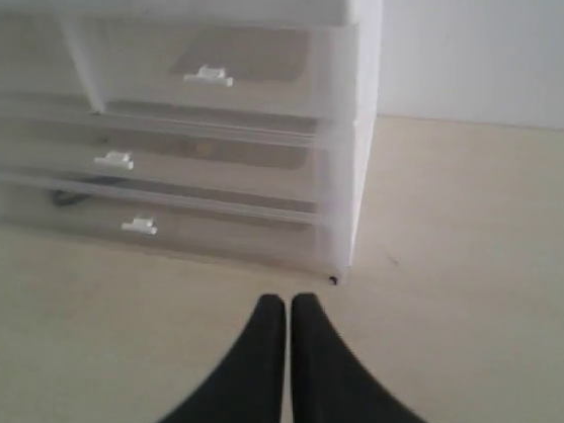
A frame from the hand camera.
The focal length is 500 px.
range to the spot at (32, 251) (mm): 464
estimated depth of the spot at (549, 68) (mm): 504
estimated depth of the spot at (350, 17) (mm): 261
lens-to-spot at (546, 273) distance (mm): 414
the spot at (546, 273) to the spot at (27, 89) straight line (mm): 423
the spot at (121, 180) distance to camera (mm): 408
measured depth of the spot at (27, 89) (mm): 352
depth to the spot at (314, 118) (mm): 317
